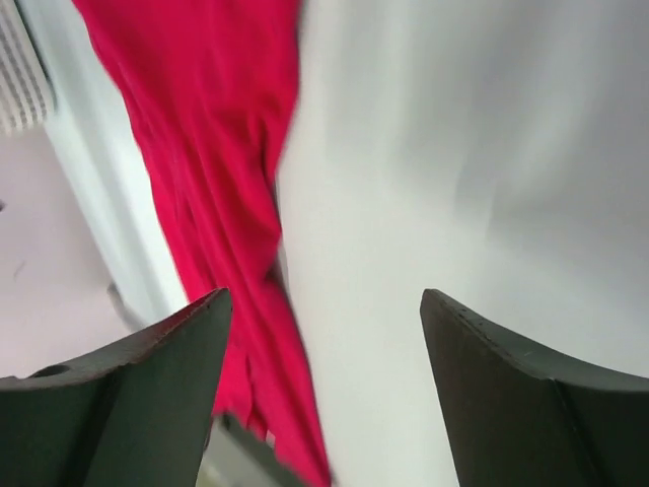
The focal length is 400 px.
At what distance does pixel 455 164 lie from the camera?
0.17 m

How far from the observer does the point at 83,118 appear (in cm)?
45.4

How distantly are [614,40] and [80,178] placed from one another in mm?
653

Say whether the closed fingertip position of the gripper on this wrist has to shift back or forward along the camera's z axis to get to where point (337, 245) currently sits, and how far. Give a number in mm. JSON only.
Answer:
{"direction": "forward", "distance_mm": 98}

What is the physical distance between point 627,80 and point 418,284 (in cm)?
12.8

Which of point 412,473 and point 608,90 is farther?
point 412,473

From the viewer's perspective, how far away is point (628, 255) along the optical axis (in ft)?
0.46

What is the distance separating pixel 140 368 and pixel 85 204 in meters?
0.67

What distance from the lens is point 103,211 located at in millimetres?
579

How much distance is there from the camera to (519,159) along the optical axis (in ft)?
0.50

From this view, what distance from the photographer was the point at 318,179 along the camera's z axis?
23.2 cm

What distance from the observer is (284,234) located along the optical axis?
0.919 ft

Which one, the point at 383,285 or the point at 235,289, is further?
the point at 235,289

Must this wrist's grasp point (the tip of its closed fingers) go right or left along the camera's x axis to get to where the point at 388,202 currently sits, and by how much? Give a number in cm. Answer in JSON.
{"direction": "right", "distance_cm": 3.2}

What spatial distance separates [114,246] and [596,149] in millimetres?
656

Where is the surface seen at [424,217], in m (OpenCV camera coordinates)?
(0.046, -0.014, 0.194)

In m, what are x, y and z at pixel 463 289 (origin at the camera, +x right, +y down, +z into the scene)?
(0.069, 0.022, 0.203)

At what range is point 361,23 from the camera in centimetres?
17.0

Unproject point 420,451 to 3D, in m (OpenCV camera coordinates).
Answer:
(0.067, 0.151, 0.290)

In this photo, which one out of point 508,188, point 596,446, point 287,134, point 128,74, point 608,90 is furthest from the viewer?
point 128,74

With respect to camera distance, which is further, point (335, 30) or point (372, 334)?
point (372, 334)

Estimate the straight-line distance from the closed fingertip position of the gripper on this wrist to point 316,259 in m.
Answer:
0.12

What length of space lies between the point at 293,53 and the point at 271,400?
345 millimetres

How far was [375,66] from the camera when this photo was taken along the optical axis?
174 mm

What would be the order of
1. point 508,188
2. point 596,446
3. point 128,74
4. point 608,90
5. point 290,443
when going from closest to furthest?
point 596,446
point 608,90
point 508,188
point 128,74
point 290,443

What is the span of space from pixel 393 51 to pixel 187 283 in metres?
0.34

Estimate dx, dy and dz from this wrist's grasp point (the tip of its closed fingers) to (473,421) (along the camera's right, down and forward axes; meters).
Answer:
(0.036, 0.026, -0.054)
